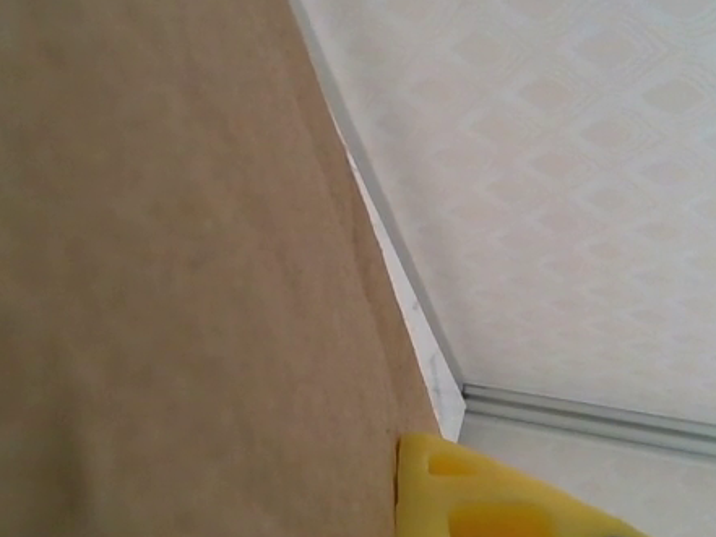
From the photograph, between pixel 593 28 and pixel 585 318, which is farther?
pixel 585 318

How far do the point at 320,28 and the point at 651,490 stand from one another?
613 millimetres

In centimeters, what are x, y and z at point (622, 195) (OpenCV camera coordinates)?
(17.9, -4.9, 42.1)

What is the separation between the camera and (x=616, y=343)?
601mm

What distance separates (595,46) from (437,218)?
215 millimetres

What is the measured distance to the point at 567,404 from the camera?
2.494 feet

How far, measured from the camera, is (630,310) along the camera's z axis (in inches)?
21.27

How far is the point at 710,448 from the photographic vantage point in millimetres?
682

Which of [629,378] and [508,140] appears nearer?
[508,140]

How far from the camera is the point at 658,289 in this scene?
50.0cm

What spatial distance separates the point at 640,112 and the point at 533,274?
0.210 m

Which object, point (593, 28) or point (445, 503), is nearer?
point (445, 503)

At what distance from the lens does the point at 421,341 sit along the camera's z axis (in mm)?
581

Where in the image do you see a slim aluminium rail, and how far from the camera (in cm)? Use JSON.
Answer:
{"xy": [679, 427], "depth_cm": 70.2}

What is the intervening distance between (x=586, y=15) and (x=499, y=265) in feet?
0.871

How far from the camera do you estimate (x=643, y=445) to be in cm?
71.7

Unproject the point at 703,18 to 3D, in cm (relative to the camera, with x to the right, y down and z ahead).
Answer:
(16.6, -12.0, 29.7)

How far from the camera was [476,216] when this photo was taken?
0.502 metres
